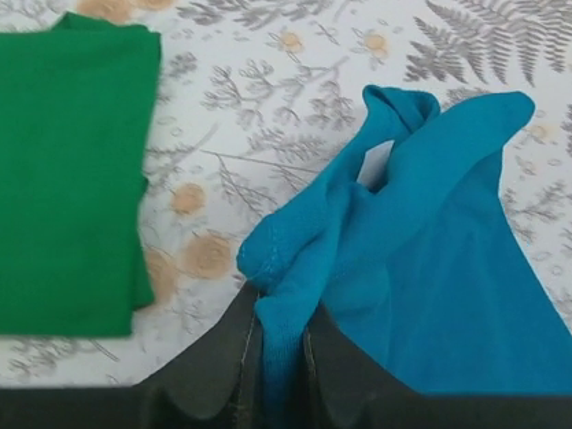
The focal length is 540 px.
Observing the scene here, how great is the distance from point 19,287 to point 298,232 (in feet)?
0.731

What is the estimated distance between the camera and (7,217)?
30.8 centimetres

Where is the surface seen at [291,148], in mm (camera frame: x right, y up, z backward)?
(4, 41, -340)

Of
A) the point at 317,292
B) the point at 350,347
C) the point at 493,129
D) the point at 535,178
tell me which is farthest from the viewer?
the point at 535,178

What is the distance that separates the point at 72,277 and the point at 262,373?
22.2 cm

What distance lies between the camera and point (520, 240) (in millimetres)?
313

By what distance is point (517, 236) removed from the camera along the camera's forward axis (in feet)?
1.029

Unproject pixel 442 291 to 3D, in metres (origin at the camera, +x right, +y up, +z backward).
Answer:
(0.078, -0.038, -0.266)

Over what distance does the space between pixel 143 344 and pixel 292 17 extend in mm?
241

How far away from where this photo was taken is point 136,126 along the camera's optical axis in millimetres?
332

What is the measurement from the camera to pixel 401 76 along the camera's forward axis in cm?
35.8

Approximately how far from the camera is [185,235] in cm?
32.0

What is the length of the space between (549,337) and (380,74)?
0.193 metres

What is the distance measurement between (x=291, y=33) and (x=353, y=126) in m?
0.084

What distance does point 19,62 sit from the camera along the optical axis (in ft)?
1.132

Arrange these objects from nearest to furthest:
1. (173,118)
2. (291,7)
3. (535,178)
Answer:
(535,178), (173,118), (291,7)

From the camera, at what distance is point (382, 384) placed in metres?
0.080

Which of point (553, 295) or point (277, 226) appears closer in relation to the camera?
point (277, 226)

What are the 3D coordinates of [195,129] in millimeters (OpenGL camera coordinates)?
(-58, 54, -347)

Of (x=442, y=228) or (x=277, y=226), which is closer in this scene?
(x=277, y=226)

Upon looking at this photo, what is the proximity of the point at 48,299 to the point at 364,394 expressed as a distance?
26.1 cm

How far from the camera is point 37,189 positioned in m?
0.314

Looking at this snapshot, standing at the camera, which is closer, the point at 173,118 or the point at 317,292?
the point at 317,292
